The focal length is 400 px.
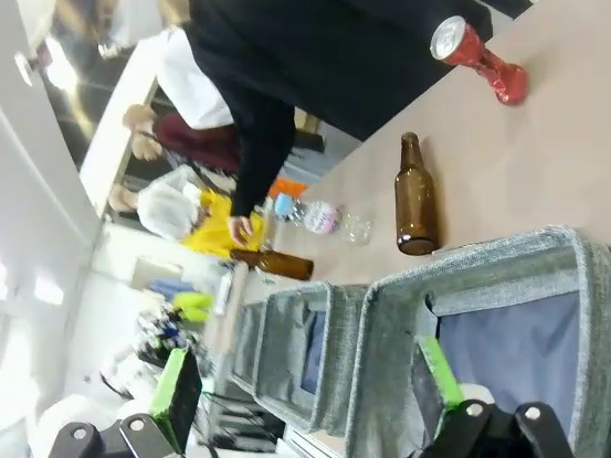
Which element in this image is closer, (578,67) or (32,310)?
(578,67)

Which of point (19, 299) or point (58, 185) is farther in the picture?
point (58, 185)

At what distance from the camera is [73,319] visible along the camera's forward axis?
16.296ft

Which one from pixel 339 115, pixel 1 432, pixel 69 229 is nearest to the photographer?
pixel 339 115

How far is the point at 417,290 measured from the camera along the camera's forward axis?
44.8 cm

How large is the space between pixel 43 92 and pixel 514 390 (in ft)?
12.450

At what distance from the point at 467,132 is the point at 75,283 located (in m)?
5.535

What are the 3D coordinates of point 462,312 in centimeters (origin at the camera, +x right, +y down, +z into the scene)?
(17.1, 9.0, 40.6)

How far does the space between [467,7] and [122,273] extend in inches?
243.19

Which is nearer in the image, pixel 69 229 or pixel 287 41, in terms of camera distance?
pixel 287 41

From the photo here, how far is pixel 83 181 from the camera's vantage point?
4420 millimetres

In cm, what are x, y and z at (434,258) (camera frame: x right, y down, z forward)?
(16.6, 3.7, 49.6)

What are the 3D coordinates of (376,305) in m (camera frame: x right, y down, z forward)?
(0.083, 0.088, 0.456)

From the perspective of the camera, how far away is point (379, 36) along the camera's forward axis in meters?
0.643

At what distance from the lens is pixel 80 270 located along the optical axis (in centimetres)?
500.3

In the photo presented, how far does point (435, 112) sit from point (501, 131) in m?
0.170

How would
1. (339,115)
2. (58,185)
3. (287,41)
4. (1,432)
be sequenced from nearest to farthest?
(287,41), (339,115), (1,432), (58,185)

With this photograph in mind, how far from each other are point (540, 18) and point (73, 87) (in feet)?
13.456

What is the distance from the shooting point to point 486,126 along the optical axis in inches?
17.86

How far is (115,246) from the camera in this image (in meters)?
5.902

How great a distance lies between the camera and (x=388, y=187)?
26.32 inches

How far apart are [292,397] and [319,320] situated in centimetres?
16.6

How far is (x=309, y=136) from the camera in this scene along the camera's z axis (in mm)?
2236
